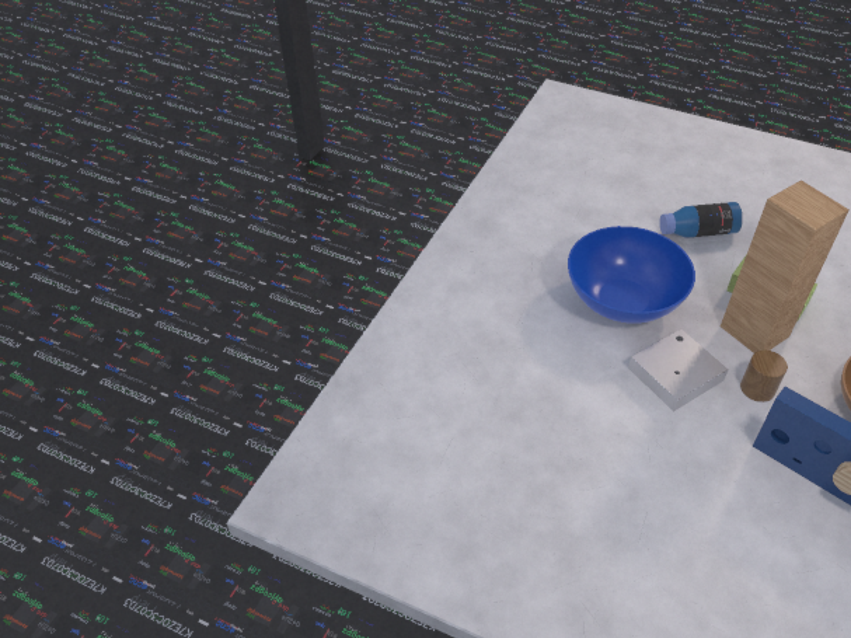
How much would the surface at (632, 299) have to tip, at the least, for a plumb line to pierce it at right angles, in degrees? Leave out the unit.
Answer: 0
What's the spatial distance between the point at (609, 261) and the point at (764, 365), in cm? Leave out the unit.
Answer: 27.0
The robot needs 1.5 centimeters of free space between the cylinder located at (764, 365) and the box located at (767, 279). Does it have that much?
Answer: Yes.
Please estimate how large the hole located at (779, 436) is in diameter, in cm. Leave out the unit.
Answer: 2.2
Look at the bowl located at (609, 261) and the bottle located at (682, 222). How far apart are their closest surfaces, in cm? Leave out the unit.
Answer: 6.1
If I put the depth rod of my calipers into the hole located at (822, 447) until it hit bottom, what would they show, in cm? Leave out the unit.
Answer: 0.4
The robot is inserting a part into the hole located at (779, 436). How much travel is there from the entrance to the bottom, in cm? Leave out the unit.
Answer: 0.8
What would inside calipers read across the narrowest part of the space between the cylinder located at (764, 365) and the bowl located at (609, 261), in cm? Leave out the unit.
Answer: 11.0
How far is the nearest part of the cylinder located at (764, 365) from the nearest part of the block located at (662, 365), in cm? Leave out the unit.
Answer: 2.0
